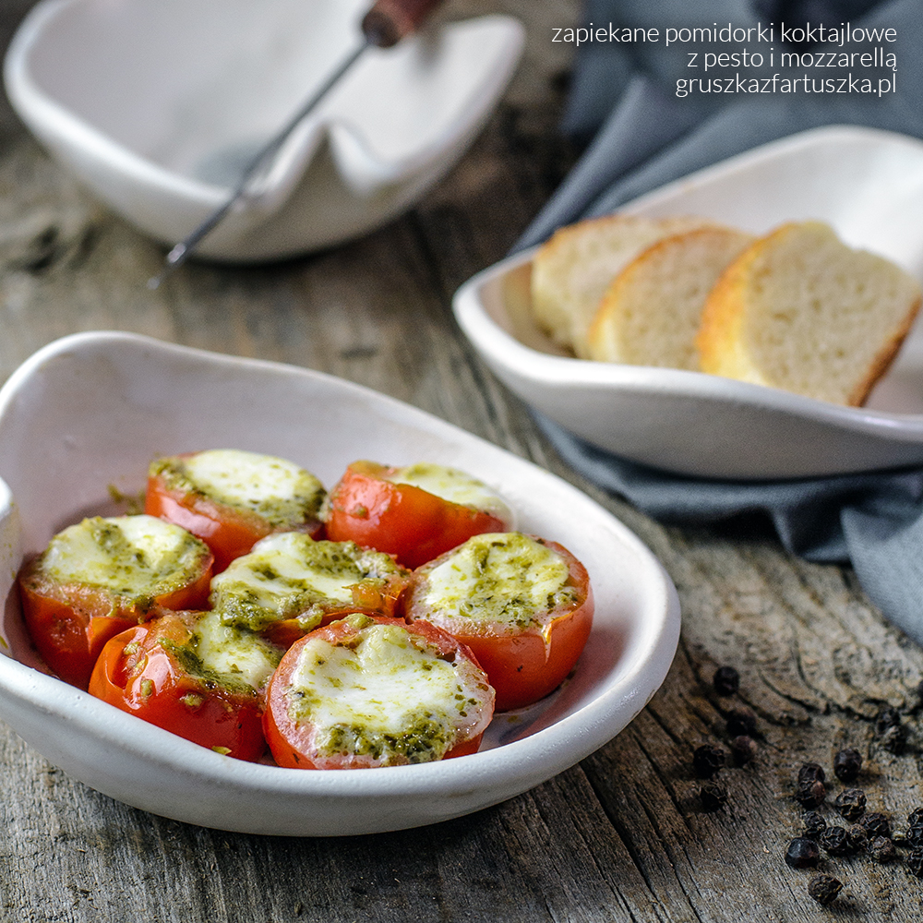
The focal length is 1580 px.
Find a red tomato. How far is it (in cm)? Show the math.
Position in the image: (355, 737)
Edge pixels: (267, 710), (492, 689)
Apparent size = √((492 - 267)² + (710 - 689)²) = 226 px
Actual size ≈ 3.9 cm
Distance = focal length · actual size / apparent size = 1580 · 3.9 / 226 = 27.3 cm
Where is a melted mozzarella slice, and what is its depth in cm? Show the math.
Position in the image: (384, 696)
Edge pixels: (292, 687), (482, 707)
Apparent size = √((482 - 292)² + (707 - 687)²) = 191 px
Actual size ≈ 3.3 cm
Distance = focal length · actual size / apparent size = 1580 · 3.3 / 191 = 27.3 cm
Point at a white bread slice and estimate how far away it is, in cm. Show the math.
Position in the image: (589, 270)
Edge pixels: (537, 320), (681, 217)
Apparent size = √((681 - 537)² + (320 - 217)²) = 177 px
Actual size ≈ 4.9 cm
Distance = focal length · actual size / apparent size = 1580 · 4.9 / 177 = 43.7 cm
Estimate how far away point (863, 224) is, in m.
0.473
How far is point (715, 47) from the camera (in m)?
0.559
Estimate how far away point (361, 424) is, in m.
0.360
